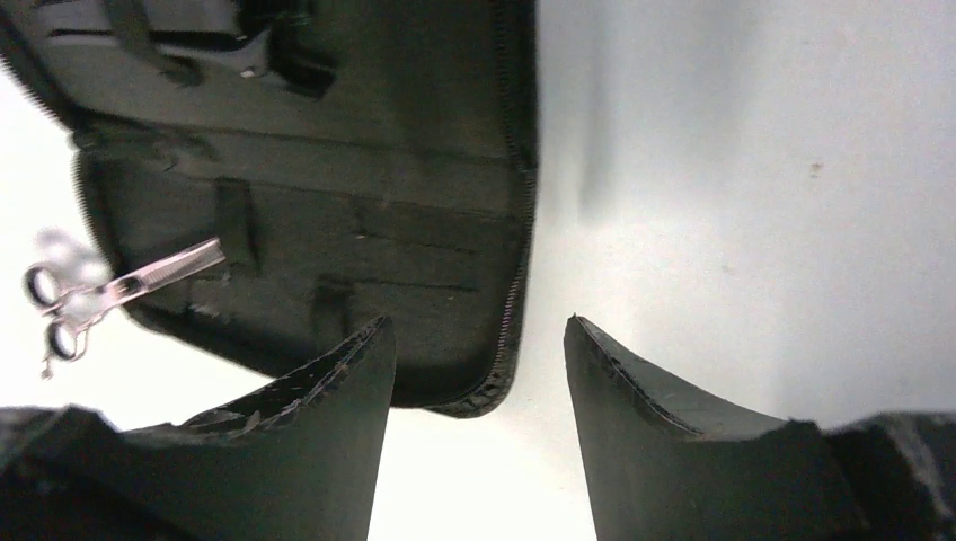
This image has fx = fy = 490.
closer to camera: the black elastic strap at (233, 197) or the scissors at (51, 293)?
the black elastic strap
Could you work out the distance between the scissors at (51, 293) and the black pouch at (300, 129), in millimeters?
221 mm
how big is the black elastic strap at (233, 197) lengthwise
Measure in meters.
0.041 m
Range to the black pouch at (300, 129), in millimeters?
182 mm
